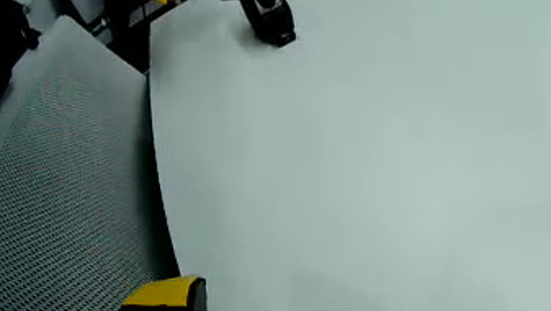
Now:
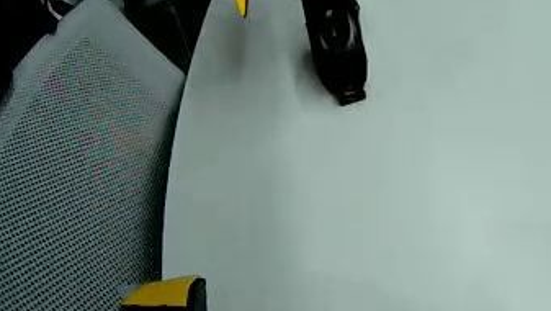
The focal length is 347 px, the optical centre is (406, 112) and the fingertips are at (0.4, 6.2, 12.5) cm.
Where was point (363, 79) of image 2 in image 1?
[293, 27]
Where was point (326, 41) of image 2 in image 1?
[259, 2]
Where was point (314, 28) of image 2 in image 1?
out of view
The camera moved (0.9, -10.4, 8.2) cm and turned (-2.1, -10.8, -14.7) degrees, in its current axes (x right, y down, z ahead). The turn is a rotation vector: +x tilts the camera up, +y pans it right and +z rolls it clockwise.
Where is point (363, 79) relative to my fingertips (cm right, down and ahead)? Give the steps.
In image 1: (293, 27)
Lens distortion: too large to triangulate
Estimated depth ≈ 29.4 cm
Right of the camera = (x - centre x) * depth / focal length = (363 - 406) * 29.4 / 347 = -3.6 cm
Down from the camera = (y - centre y) * depth / focal length = (79 - 112) * 29.4 / 347 = -2.8 cm
From the fingertips = (right, down, depth) - fingertips = (-3.6, -2.8, 29.4) - (0.4, 6.2, 12.5) = (-4.0, -9.0, 16.9) cm
Between the fingers? no
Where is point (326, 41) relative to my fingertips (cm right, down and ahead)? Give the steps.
In image 1: (259, 2)
Lens distortion: too large to triangulate
Estimated depth ≈ 28.2 cm
Right of the camera ≈ -6.8 cm
Down from the camera ≈ -6.0 cm
From the fingertips = (right, down, depth) - fingertips = (-6.8, -6.0, 28.2) - (0.4, 6.2, 12.5) = (-7.2, -12.2, 15.7) cm
Between the fingers? no
